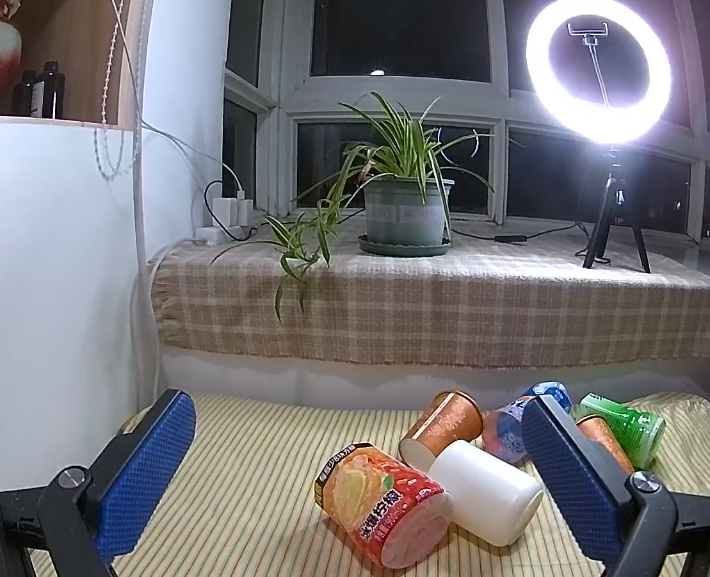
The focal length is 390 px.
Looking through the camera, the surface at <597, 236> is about 522 mm away.
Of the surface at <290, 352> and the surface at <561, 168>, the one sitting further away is the surface at <561, 168>.
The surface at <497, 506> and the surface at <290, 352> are 344 mm apart.
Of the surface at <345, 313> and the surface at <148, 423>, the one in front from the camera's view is the surface at <148, 423>.
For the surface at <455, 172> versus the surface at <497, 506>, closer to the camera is the surface at <497, 506>.
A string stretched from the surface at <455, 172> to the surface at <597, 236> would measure 744 mm.
